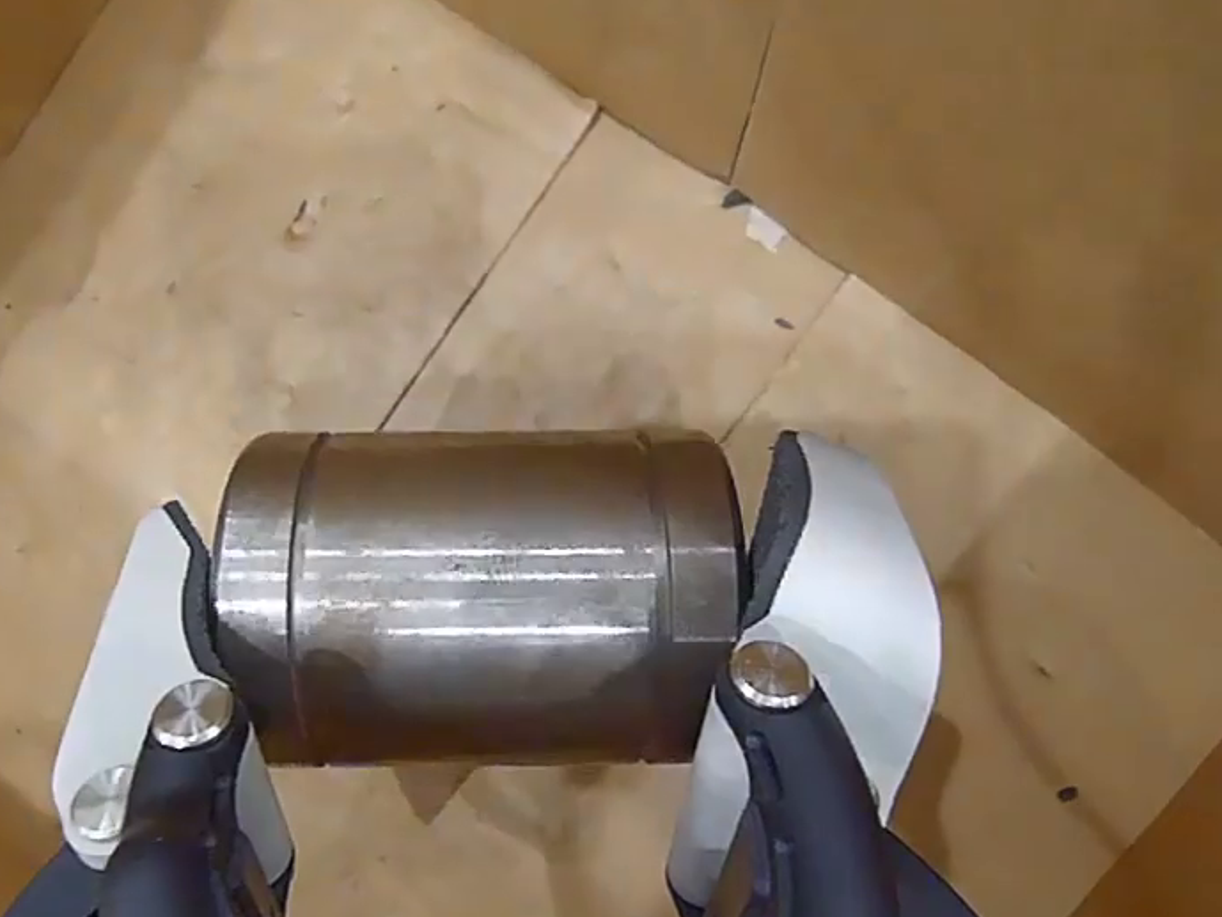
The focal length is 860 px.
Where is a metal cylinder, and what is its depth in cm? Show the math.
Pixel: (408, 595)
Edge pixels: (478, 434), (480, 761)
Apparent span = √((480 − 478)² + (761 − 434)²) = 327 px
Actual span ≈ 4.3 cm
Distance = focal length × actual span / apparent span = 860 × 4.3 / 327 = 11.3 cm
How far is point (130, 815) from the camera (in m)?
0.079
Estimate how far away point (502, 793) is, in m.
0.187
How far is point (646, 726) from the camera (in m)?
0.109
